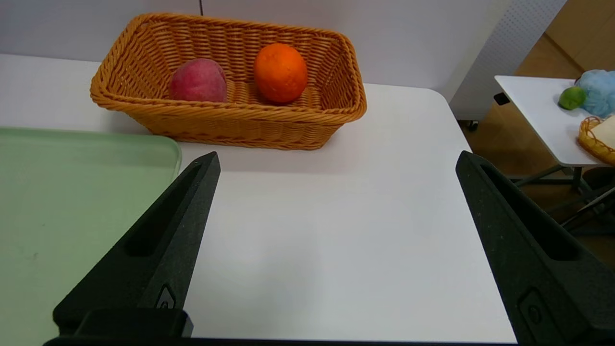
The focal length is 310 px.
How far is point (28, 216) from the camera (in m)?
0.31
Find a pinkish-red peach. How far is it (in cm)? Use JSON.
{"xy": [197, 84], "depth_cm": 35.4}
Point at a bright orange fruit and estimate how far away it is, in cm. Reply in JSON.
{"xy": [280, 68], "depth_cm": 39.5}
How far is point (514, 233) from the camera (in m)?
0.09
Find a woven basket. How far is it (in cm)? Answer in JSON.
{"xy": [165, 39], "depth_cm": 43.5}
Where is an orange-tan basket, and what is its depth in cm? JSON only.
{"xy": [592, 144], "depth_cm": 86.7}
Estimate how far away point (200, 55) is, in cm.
45.6
